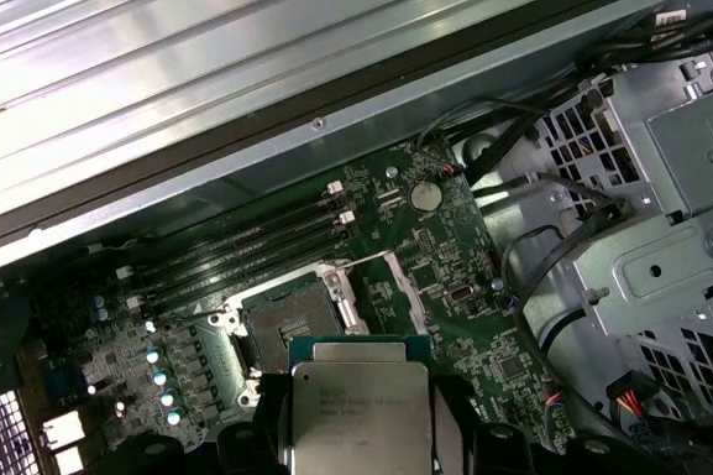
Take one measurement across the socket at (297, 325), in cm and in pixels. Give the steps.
Physical span ≈ 5.7 cm
Edges: (253, 345), (334, 310)
Apparent span = √((334 - 253)² + (345 - 310)²) = 88 px
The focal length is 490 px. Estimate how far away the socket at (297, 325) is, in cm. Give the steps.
Distance = focal length × physical span / apparent span = 490 × 5.7 / 88 = 31.7 cm
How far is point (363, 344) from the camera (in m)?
0.147
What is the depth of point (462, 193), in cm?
32.9
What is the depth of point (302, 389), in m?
0.144
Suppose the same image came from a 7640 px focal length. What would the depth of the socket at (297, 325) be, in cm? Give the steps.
Distance = focal length × physical span / apparent span = 7640 × 5.7 / 88 = 494.9 cm
